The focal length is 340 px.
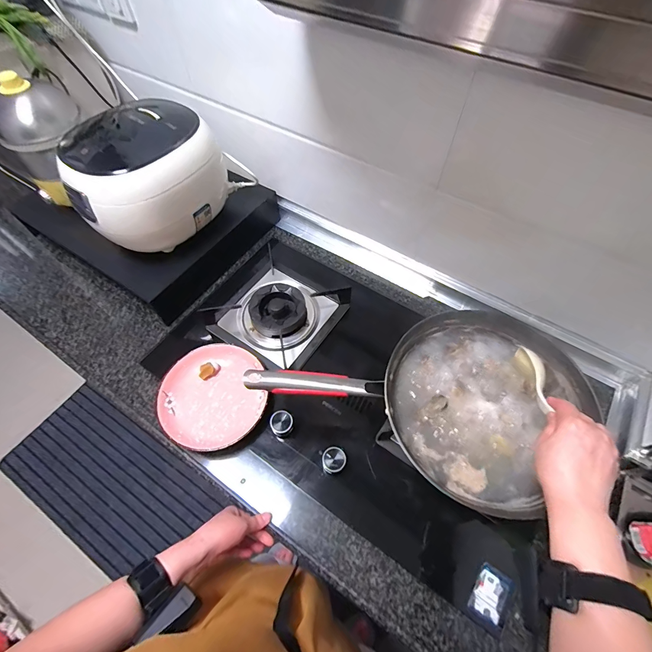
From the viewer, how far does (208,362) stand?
2.192ft

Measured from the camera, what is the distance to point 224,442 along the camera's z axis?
0.60m

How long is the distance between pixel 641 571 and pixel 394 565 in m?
0.38

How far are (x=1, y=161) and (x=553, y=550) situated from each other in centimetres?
141.5

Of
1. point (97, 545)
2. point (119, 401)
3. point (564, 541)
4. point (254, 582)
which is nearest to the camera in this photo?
point (564, 541)

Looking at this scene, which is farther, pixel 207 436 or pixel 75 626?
pixel 207 436

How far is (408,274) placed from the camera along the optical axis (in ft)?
2.69

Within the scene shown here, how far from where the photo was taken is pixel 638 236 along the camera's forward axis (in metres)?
0.66

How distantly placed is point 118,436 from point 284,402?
1.17 m

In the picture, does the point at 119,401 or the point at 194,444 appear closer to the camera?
the point at 194,444

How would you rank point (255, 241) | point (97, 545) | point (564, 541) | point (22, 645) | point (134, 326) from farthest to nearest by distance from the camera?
point (97, 545)
point (255, 241)
point (134, 326)
point (22, 645)
point (564, 541)

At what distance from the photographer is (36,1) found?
2.292ft

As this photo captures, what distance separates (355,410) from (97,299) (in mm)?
657

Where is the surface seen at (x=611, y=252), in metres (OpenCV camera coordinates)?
(0.582, -0.150, 0.697)

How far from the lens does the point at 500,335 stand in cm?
59.5

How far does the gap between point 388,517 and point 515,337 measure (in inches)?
19.77

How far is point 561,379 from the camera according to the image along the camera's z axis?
0.56 metres

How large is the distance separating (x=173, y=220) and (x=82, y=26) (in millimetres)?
549

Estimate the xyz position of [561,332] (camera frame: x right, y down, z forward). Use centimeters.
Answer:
(48.6, 1.3, 70.4)

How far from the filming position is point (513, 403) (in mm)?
542

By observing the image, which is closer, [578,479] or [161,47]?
[578,479]

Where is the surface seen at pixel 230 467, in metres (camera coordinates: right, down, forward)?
(-0.170, 0.252, 0.606)

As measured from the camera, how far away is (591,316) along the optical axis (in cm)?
74.1
